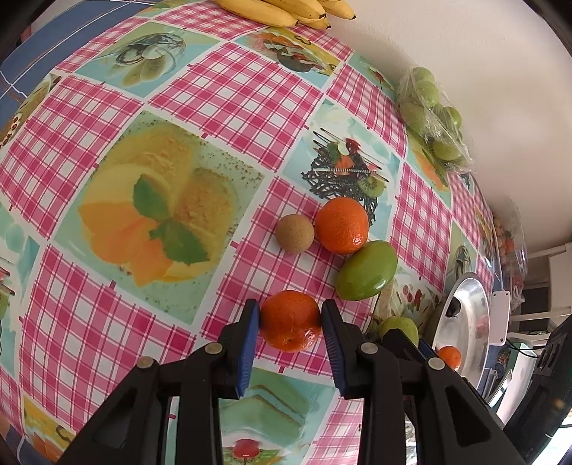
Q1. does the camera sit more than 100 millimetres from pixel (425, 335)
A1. yep

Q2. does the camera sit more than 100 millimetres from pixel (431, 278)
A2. yep

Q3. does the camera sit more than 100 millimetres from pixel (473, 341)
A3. yep

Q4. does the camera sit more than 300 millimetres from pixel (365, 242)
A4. nope

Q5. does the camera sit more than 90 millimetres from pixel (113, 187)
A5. yep

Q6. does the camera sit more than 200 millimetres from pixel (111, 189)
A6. nope

